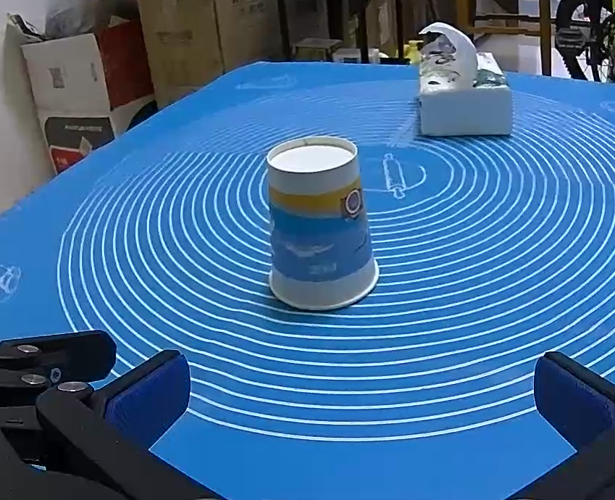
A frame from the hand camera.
[INFO] closer to viewer the point at [365, 469] vs the point at [106, 20]: point at [365, 469]
[INFO] measured distance the point at [421, 79] to the point at [293, 355] (cm): 32.8
[INFO] camera proximity the point at [449, 83] vs the point at [540, 274]: point at [540, 274]
[INFO] closer to viewer the point at [293, 355] vs the point at [0, 73]: point at [293, 355]
[INFO] depth reading for the point at [421, 79] (cm): 49.5
[INFO] measured distance the point at [0, 73] to the point at [365, 469] (cm): 136.3
